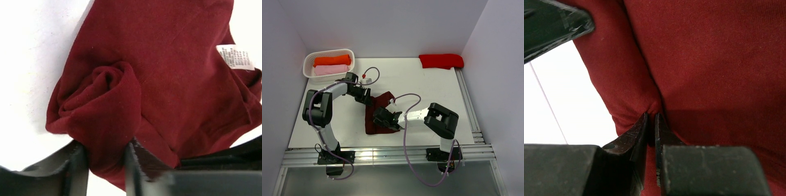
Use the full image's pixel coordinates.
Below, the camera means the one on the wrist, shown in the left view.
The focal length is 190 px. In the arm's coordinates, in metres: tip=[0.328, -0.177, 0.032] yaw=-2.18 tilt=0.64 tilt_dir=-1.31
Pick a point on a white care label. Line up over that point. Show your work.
White care label: at (235, 57)
Where the gripper would land: (97, 121)
Offset right in the image ≈ 0.136 m
Offset up in the image ≈ 0.051 m
Image right, in the arm's axes = (cos(yaw), sin(yaw)) = (cos(-2.18), sin(-2.18)) = (-0.572, -0.820)
Image up, in the arm's axes = (-sin(yaw), cos(yaw)) = (0.820, -0.572)
Move = offset right · image right + offset up · image up = 0.136 · (-0.572, -0.820) + 0.051 · (0.820, -0.572) = (-0.036, -0.141) m
New position = tip + move = (0.328, -0.177) + (-0.036, -0.141) = (0.292, -0.318) m
Distance to move = √((-0.036)² + (-0.141)²) = 0.146 m
Lined up to begin with (within 0.02 m)? 0.146 ≥ 0.02, so no
